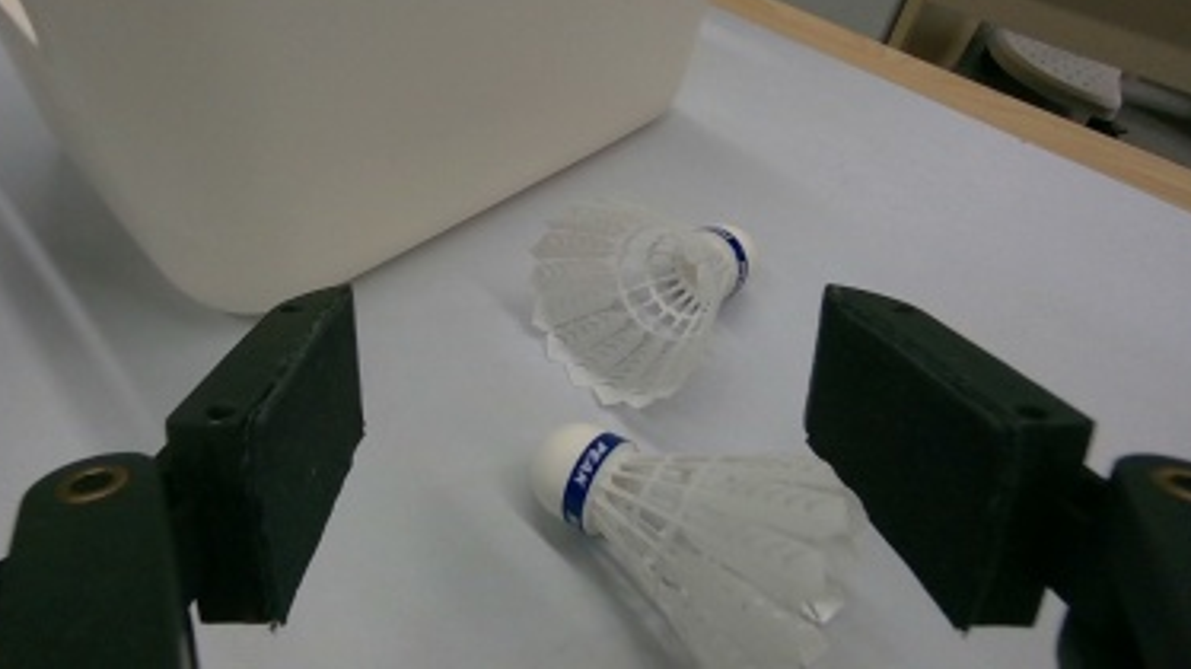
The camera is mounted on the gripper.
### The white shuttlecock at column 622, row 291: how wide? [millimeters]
61 millimeters.

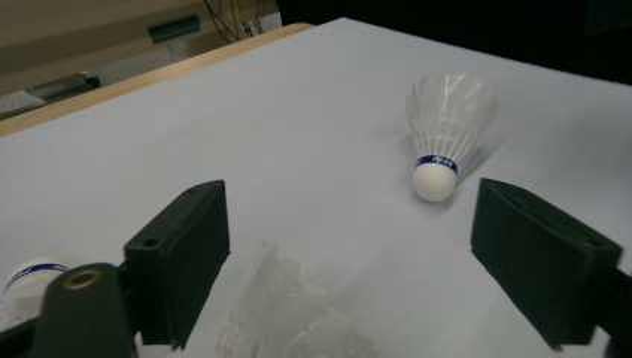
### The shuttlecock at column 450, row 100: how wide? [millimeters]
49 millimeters.

